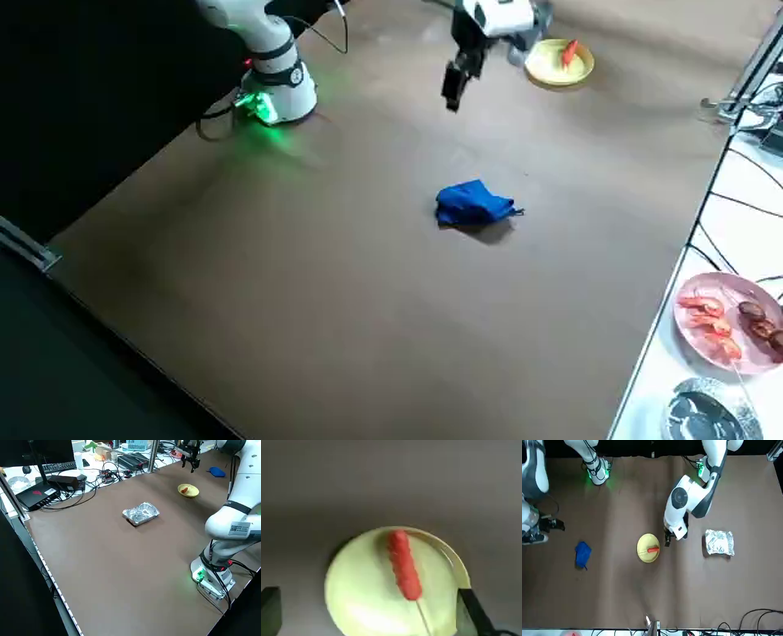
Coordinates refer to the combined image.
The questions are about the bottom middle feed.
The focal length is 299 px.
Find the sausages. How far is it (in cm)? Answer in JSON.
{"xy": [405, 565], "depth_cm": 35.9}
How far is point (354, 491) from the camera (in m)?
0.370
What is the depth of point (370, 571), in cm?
39.2
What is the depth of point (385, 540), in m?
0.381
